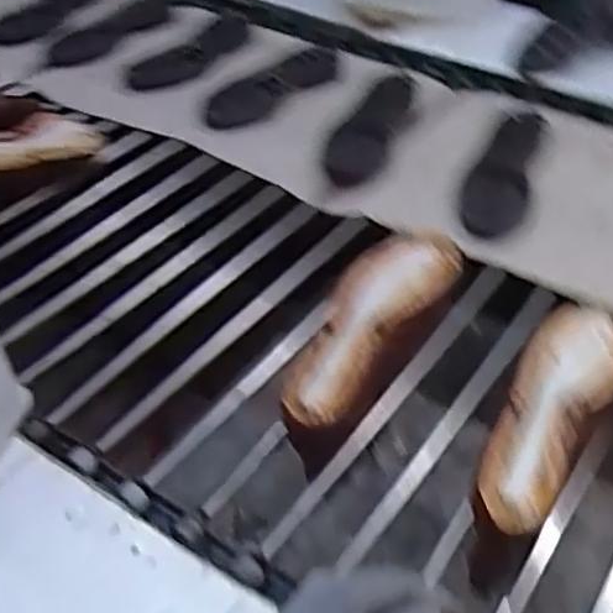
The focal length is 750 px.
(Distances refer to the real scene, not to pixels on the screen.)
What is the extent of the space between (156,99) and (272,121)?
20.2cm

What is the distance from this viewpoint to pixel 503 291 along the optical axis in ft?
2.694

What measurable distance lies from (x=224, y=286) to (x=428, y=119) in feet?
1.333

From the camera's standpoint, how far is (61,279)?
2.709 ft

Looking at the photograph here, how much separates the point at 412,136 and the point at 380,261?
1.124ft

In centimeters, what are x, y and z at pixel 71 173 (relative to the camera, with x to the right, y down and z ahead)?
(-27.7, -15.7, 90.1)

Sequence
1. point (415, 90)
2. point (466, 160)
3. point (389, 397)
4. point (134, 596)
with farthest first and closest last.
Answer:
point (415, 90)
point (466, 160)
point (389, 397)
point (134, 596)

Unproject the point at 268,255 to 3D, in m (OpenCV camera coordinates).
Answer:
(-0.042, -0.057, 0.840)

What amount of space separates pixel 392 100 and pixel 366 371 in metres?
0.539

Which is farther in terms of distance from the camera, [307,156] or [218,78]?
[218,78]

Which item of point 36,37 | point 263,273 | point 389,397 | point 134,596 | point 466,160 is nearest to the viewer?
point 134,596

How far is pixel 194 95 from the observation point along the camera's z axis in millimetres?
1121

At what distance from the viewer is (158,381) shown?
2.262 ft

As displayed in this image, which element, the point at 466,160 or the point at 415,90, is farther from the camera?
the point at 415,90

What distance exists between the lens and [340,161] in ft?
3.209

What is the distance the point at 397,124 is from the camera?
104.5 centimetres

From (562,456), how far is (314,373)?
0.211 m

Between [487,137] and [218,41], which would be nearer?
[487,137]

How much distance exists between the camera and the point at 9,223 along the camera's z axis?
34.82 inches

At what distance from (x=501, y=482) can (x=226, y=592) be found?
213mm

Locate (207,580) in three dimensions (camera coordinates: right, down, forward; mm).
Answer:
(-68, 188, 526)

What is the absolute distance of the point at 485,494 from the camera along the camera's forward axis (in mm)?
555

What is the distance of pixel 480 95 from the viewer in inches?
42.39
